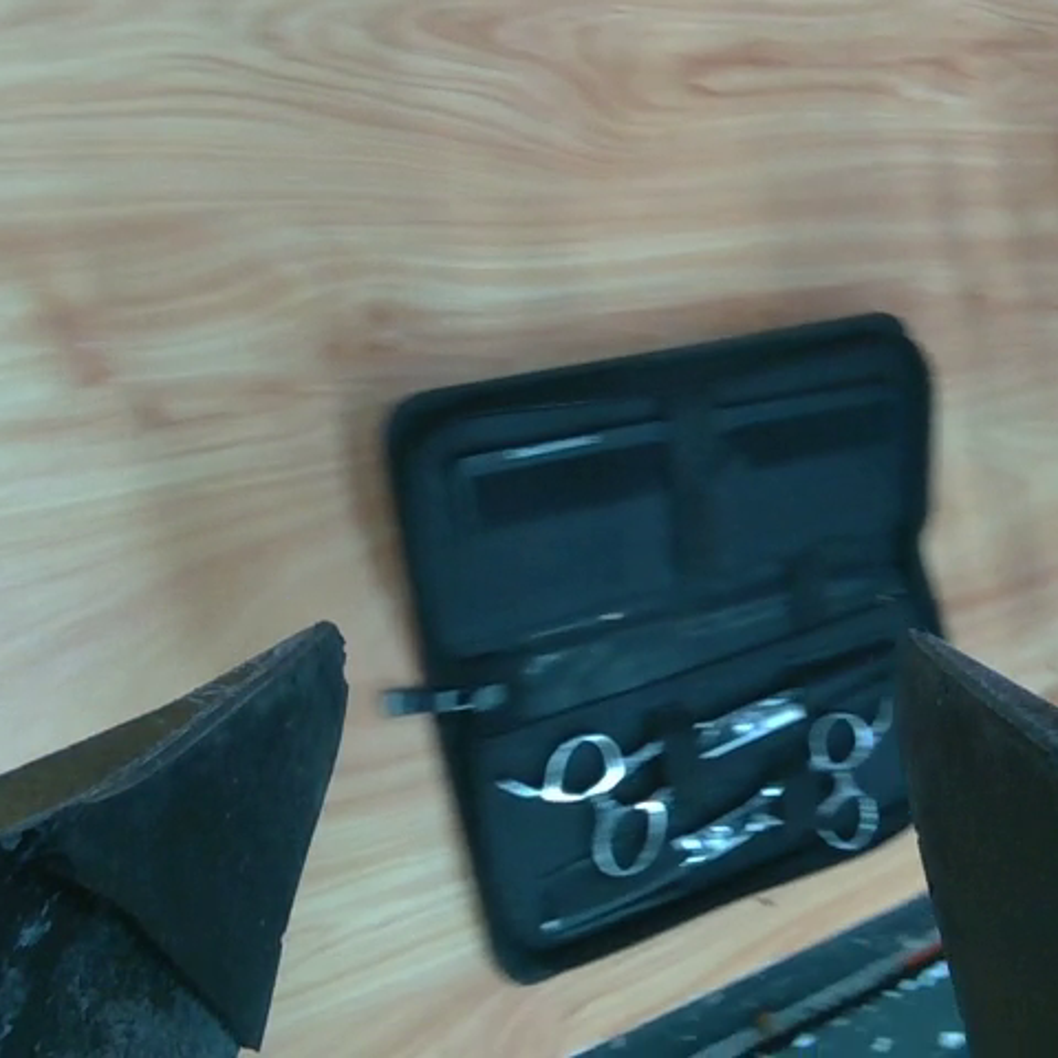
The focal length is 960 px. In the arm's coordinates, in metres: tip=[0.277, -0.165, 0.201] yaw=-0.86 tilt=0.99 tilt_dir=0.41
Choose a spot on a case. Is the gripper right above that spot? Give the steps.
Case: at (664, 501)
Going straight down, the gripper lands at: (385, 602)
Gap right in the image ≈ 0.097 m
Gap up in the image ≈ 0.037 m
Image right, in the arm's axes = (cos(yaw), sin(yaw)) = (cos(-0.86), sin(-0.86)) = (0.652, -0.758)
Image up, in the arm's axes = (-sin(yaw), cos(yaw)) = (0.758, 0.652)
Move = gap right × image right + gap up × image up = 0.097 × (0.652, -0.758) + 0.037 × (0.758, 0.652) = (0.091, -0.049) m
Goal = tip + move = (0.277, -0.165) + (0.091, -0.049) = (0.368, -0.214) m
Distance to move = √(0.091² + (-0.049)²) = 0.103 m
Lined up (within 0.02 m)? 0.103 ≥ 0.02, so no
